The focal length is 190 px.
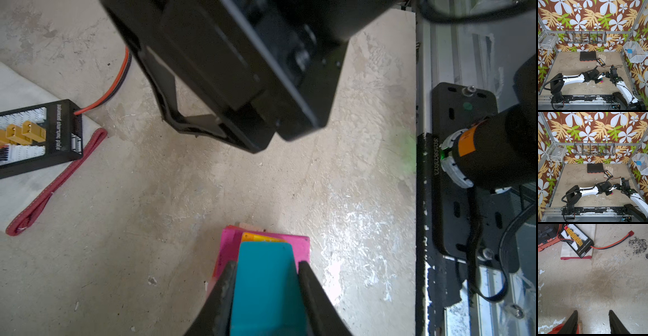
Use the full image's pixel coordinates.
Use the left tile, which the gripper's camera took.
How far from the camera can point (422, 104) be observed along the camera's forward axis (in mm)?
243

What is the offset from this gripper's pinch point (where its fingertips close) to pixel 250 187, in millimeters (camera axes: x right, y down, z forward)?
(-18, -27, 117)

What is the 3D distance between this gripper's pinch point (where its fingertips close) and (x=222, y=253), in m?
0.040

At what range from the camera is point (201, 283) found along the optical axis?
0.599 feet

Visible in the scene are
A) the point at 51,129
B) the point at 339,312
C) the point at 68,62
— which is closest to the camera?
the point at 339,312

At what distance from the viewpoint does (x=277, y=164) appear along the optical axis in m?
0.220

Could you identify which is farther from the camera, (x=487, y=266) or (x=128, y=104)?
(x=128, y=104)

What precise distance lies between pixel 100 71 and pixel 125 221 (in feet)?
0.677

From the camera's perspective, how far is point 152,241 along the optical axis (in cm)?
19.4

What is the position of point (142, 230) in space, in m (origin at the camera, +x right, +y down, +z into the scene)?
(-0.132, 0.064, 0.198)

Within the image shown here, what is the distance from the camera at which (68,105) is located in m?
0.216

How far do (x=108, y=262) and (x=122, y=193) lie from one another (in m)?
0.066

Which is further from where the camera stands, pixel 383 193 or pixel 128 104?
pixel 128 104

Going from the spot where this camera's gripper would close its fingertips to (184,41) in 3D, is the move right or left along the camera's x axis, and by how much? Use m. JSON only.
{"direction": "left", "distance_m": 0.020}

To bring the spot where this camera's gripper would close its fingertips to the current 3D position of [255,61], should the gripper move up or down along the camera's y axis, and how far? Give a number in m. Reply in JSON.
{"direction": "up", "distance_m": 0.073}

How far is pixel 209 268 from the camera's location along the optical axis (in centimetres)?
18.7

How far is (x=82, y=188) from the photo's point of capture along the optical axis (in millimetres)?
211

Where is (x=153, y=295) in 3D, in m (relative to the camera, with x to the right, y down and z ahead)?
(-0.109, 0.117, 0.179)

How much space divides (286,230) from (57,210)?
0.250 m

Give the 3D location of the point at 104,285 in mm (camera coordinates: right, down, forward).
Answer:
(-159, 108, 182)

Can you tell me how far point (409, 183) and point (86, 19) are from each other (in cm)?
50.9

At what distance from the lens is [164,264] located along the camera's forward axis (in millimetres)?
188

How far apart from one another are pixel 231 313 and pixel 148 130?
0.230 meters

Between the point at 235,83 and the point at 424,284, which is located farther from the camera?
the point at 424,284

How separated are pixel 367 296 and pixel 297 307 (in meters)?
0.150

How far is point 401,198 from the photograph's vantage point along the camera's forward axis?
208 mm

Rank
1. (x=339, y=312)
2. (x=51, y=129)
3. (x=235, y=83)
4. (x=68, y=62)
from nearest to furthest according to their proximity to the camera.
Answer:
(x=235, y=83), (x=339, y=312), (x=51, y=129), (x=68, y=62)
